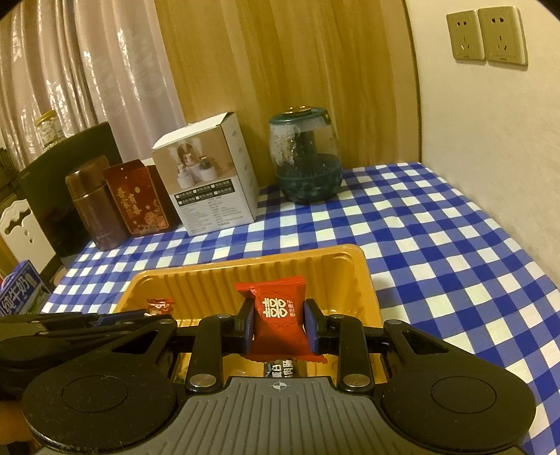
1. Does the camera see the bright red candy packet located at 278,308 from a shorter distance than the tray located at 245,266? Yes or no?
yes
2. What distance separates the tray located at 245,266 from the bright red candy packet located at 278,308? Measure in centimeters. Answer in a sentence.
The actual distance between the tray located at 245,266 and the bright red candy packet located at 278,308 is close to 14.0 centimeters.
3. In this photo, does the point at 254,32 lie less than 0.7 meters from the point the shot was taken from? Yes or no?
yes
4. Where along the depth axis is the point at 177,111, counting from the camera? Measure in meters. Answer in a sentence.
The point at 177,111 has a depth from the camera of 1.219 meters.
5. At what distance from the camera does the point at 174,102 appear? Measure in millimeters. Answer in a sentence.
The estimated depth of the point at 174,102 from the camera is 1186 millimeters.
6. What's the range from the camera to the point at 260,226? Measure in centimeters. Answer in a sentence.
The point at 260,226 appears at a camera distance of 44.2 centimeters.
